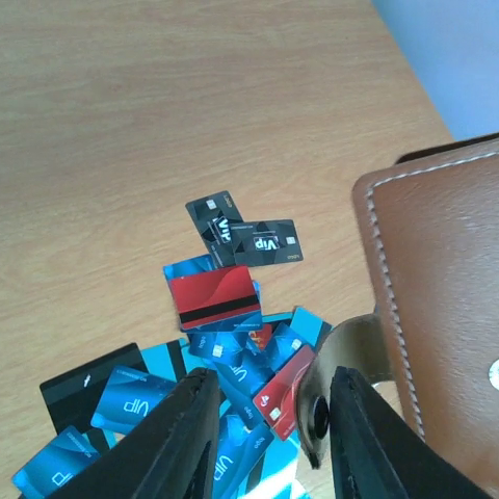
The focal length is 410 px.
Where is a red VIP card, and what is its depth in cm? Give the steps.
Location: (216, 295)
Edges: (175, 305), (253, 285)
Size in pixels = sqrt((253 - 175)^2 + (305 - 285)^2) = 81 px
Actual size: about 8.4 cm
Depth = focal length * actual size / size in pixels = 410 * 8.4 / 81 = 42.5 cm
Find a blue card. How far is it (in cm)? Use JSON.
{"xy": [133, 392], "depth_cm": 36.5}
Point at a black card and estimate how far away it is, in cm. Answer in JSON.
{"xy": [211, 212], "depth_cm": 45.8}
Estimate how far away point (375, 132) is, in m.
0.609
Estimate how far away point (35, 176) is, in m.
0.400
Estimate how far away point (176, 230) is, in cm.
43.7
